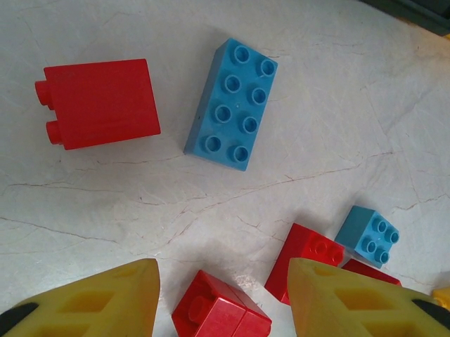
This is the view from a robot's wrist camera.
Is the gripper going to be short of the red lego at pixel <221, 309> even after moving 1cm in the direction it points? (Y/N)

Y

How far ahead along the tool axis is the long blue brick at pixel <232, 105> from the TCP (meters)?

0.076m

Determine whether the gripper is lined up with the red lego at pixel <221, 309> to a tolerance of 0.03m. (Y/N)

N

